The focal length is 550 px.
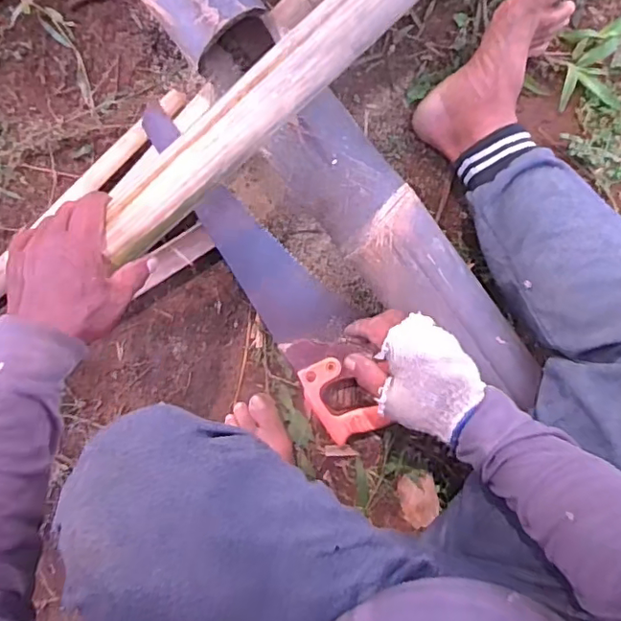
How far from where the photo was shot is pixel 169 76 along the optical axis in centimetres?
71.1

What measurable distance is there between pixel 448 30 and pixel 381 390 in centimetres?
47.5

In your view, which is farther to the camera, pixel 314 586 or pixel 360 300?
pixel 360 300

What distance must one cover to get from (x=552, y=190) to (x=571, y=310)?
5.29 inches

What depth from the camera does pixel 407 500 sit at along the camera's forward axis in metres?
0.697

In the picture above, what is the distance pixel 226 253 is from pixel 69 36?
0.355 m

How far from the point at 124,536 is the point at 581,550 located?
31.4 cm

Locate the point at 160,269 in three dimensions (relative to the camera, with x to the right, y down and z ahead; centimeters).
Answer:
(-18.4, -5.0, 67.9)

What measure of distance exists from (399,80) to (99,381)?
0.541 metres

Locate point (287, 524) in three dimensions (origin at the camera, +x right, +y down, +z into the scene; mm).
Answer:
(-15, 138, 357)

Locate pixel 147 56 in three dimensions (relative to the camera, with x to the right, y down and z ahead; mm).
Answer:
(-210, -328, 714)

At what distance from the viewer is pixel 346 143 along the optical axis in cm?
56.3

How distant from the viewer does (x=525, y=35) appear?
0.610m

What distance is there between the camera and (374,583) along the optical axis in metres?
0.426

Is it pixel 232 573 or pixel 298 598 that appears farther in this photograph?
pixel 298 598

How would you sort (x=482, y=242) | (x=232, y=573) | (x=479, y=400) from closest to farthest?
(x=232, y=573) < (x=479, y=400) < (x=482, y=242)

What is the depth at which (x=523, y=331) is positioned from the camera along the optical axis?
68.1 centimetres

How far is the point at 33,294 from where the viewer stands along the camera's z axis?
1.434 ft

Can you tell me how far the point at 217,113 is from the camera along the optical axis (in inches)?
18.45

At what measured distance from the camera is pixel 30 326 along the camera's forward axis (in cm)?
42.9

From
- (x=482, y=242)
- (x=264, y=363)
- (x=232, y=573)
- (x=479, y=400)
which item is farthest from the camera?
(x=264, y=363)

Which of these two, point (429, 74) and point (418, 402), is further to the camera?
point (429, 74)

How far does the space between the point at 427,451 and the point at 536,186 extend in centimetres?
33.8
